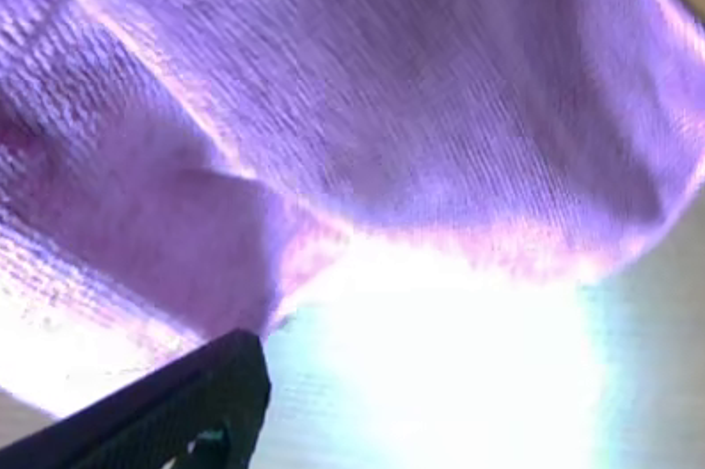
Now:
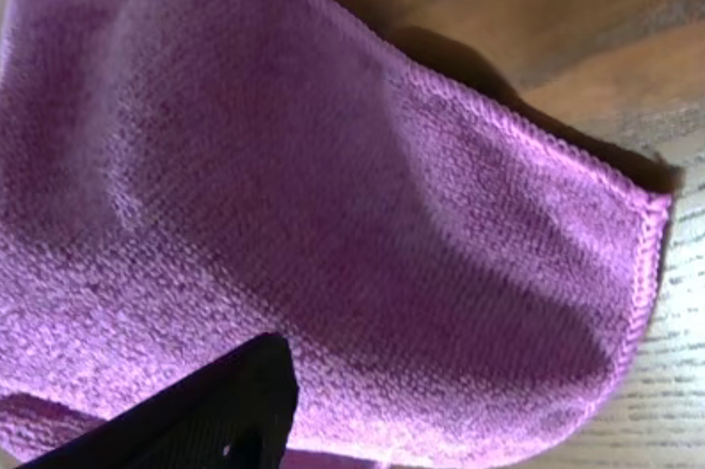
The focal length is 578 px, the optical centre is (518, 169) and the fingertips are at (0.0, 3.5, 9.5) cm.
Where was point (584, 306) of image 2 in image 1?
[657, 167]
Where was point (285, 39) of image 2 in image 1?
out of view
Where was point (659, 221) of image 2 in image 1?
out of view
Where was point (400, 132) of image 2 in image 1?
out of view
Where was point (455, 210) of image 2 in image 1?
[608, 48]
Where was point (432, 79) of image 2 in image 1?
out of view
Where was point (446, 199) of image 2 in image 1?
[605, 35]
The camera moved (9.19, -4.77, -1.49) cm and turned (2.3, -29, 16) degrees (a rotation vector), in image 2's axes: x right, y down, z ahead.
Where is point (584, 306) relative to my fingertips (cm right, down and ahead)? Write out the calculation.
In image 1: (657, 167)
Lens distortion: small
With the camera's turn undone = (657, 167) rotated by (-2.3, 29, -16) degrees = (1038, 93)
Disparity in x = 1038 − 584 = 454 px
Pixels from centre = 1038 − 518 = 520 px
Depth = (focal length × move right − pixels from centre × move ahead) / disparity = (578 × 9.19 − 520 × (-1.49)) / 454 = (5311.82 − (-774.8)) / 454 = 6086.62 / 454 = 13.4 cm
Right of the camera = (x − centre x) × depth / focal length = (584 − 518) × 13.4 / 578 = 1.5 cm
Down from the camera = (y − centre y) × depth / focal length = (306 − 169) × 13.4 / 578 = 3.2 cm
From the fingertips = (right, down, depth) − fingertips = (1.5, 3.2, 13.4) − (0.0, 3.5, 9.5) = (1.5, -0.3, 3.9) cm
Would closing now pinch that exact spot? no
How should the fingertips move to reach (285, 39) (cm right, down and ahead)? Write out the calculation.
In image 1: out of view, so can't triangulate
Depth by eye ≈ 14.2 cm
Right of the camera = (x − centre x) × depth / focal length = (285 − 518) × 14.2 / 578 = -5.7 cm
Down from the camera = (y − centre y) × depth / focal length = (39 − 169) × 14.2 / 578 = -3.2 cm
From the fingertips = (right, down, depth) − fingertips = (-5.7, -3.2, 14.2) − (0.0, 3.5, 9.5) = (-5.7, -6.7, 4.7) cm
Would closing now pinch that exact spot? no
